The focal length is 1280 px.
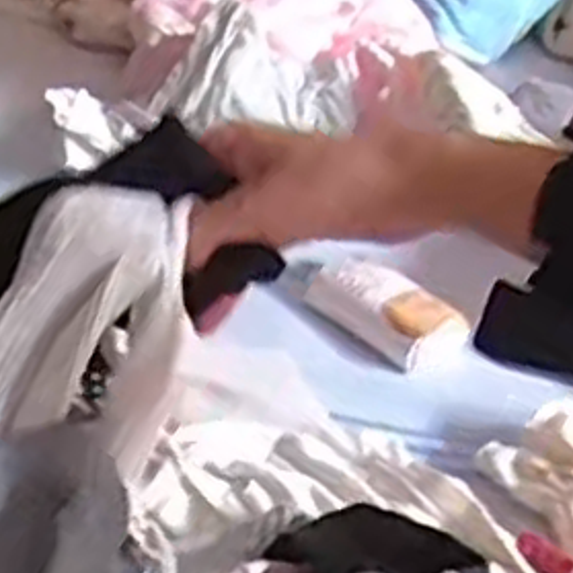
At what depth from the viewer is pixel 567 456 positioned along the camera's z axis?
2.253 feet

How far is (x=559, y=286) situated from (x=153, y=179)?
6.76 inches

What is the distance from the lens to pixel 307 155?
524 millimetres

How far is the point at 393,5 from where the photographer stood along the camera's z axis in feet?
3.298

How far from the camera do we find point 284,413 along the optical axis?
73.3cm

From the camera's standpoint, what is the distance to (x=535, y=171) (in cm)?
49.2

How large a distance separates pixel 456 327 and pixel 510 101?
0.285m

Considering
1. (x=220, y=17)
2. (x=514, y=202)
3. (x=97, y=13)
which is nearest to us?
(x=514, y=202)

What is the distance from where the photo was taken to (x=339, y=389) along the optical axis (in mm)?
755

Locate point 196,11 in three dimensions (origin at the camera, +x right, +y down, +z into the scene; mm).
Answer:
(-66, -200, 918)

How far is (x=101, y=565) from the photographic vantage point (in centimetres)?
51.1

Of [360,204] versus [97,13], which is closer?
[360,204]

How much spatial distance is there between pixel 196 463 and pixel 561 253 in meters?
0.256

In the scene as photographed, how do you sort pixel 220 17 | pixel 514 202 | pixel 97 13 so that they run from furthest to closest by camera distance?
1. pixel 97 13
2. pixel 220 17
3. pixel 514 202

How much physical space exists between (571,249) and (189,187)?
159 millimetres

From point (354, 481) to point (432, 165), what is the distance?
0.227m

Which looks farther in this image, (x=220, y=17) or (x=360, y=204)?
(x=220, y=17)

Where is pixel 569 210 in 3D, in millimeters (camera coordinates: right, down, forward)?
(109, -29, 491)

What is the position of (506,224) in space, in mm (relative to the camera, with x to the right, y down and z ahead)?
(86, -24, 501)

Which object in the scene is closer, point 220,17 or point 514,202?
point 514,202

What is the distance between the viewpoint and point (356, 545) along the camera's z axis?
1.942ft

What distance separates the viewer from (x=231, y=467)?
0.667 metres

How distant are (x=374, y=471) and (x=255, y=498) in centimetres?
6.6
